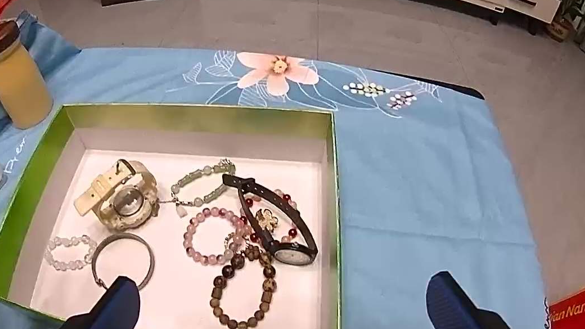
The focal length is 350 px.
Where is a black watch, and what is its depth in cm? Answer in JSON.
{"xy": [289, 252], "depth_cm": 28.3}
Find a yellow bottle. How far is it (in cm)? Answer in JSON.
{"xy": [17, 80], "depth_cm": 32.3}
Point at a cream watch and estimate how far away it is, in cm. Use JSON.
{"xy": [108, 196], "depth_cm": 26.0}
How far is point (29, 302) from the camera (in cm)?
24.3
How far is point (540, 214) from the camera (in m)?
0.88
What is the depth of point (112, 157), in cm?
34.7
